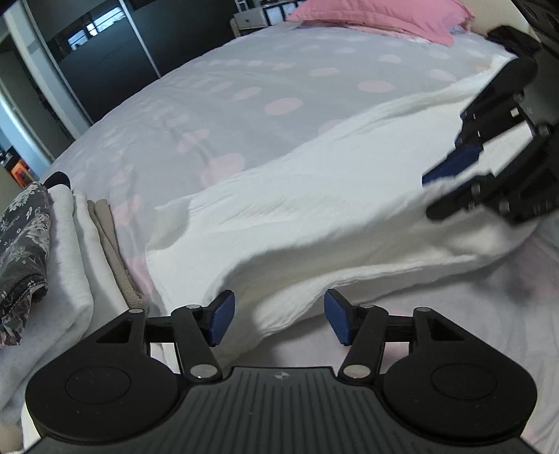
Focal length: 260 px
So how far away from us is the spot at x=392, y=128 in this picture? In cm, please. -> 31.5
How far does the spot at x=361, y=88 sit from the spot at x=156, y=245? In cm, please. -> 42.5
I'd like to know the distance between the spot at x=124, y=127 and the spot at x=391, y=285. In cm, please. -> 84.9
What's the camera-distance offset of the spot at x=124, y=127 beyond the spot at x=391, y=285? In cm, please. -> 49.1
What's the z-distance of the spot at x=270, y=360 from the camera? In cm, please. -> 18.1
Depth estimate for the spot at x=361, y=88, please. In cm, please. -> 41.0
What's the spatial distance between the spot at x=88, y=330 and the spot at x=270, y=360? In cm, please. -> 15.2
